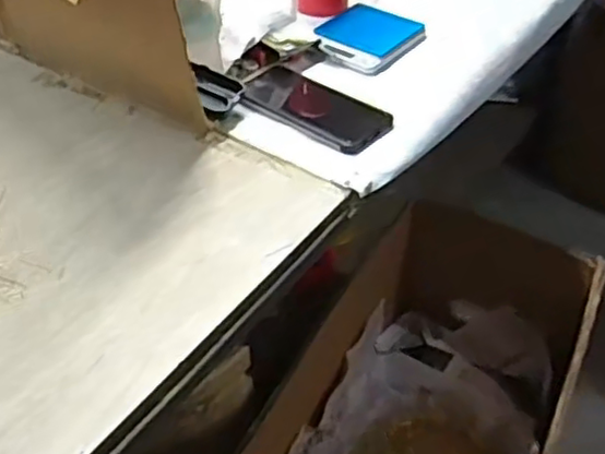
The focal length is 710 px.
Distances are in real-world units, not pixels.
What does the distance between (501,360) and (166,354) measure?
0.89 metres

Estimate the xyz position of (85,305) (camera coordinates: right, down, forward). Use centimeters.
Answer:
(-17.8, 6.3, 56.7)

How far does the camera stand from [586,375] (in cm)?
137.2

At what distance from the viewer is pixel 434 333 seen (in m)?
1.25

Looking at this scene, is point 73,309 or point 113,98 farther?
point 113,98

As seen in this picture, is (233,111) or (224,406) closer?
(233,111)

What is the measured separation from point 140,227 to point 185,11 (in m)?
0.27

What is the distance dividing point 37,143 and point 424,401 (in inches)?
31.09

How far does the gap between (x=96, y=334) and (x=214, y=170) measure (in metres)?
0.21

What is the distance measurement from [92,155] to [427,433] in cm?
72.4

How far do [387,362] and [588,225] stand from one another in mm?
752

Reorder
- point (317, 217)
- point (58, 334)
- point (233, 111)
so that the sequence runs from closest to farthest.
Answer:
1. point (58, 334)
2. point (317, 217)
3. point (233, 111)

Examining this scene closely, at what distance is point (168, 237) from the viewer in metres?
0.62

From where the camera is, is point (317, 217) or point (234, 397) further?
point (234, 397)

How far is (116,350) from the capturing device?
53.0cm

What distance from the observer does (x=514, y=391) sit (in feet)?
3.97

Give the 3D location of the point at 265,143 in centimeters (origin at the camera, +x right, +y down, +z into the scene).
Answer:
(-3.9, -8.6, 72.0)

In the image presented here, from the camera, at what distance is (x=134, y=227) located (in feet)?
2.06

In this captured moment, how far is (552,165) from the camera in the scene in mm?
1769

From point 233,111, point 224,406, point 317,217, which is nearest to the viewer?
point 317,217

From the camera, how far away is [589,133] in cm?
166.6

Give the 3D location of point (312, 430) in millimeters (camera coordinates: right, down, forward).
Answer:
(9, 290, 1059)

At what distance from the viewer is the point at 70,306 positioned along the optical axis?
56.6 centimetres
